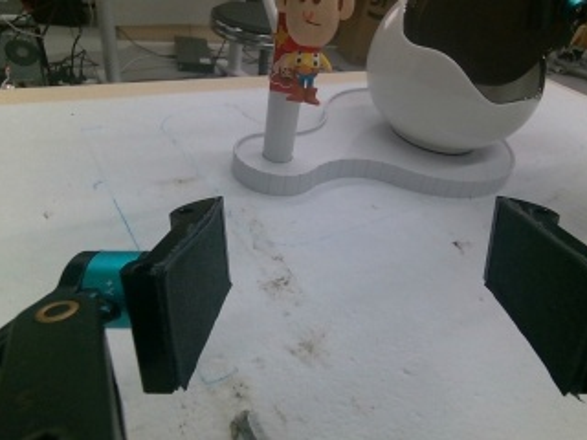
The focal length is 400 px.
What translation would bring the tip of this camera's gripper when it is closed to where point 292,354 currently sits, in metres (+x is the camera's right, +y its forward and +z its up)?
(-0.018, 0.058, -0.050)

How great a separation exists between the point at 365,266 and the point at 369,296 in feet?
0.07

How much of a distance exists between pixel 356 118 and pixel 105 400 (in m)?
0.33

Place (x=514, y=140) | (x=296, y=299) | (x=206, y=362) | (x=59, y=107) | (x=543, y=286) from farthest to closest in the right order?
(x=514, y=140) > (x=59, y=107) > (x=296, y=299) > (x=206, y=362) > (x=543, y=286)

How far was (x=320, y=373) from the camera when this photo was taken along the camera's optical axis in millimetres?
165

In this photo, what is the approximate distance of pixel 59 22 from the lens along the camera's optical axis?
2135 mm

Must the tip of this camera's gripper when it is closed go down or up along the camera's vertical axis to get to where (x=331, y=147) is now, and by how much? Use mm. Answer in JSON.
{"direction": "up", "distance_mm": 62}

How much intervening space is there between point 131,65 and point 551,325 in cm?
220.0

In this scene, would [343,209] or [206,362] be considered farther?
[343,209]

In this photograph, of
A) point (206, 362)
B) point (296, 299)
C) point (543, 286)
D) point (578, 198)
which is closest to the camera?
point (543, 286)

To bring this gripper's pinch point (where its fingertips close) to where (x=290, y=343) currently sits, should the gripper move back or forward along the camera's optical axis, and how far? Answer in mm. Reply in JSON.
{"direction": "forward", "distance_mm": 62}

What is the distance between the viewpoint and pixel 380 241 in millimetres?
240

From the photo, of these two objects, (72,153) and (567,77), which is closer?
(72,153)

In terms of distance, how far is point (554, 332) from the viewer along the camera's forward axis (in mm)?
77

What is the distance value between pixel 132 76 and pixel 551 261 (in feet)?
6.79

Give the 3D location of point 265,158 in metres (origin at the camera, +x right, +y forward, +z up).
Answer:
(-0.018, 0.268, 0.041)

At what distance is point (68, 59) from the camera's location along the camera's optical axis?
179.4 centimetres

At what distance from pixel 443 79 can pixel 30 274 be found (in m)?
0.26

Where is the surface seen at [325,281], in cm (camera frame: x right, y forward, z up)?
(1.7, 20.7, -3.2)

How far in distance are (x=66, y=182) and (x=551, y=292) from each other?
0.25 m

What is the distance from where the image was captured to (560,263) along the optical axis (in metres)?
0.08

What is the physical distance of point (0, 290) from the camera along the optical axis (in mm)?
177

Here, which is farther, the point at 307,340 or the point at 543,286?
the point at 307,340

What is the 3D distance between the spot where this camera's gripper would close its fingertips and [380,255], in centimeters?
12.2

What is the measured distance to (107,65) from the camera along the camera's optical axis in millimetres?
1650

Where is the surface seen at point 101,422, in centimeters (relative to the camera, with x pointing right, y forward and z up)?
(-2.2, 4.6, -2.3)

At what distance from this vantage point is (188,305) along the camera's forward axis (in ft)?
0.26
